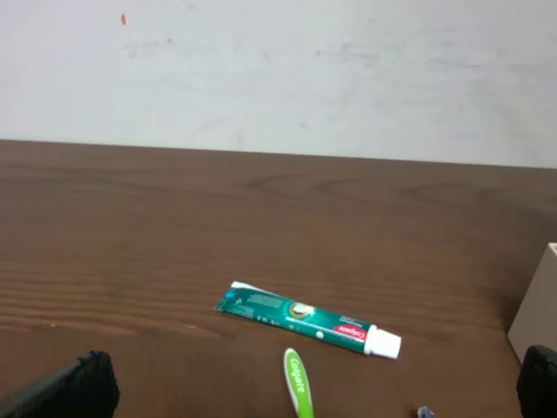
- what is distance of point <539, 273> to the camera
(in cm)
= 28.5
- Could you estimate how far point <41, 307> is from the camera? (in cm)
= 34.0
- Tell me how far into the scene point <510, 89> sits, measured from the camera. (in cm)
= 56.2
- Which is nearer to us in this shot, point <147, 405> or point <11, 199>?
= point <147, 405>
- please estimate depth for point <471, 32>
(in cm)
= 52.7
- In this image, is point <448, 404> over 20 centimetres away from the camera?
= yes
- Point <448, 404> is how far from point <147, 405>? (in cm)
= 19.6
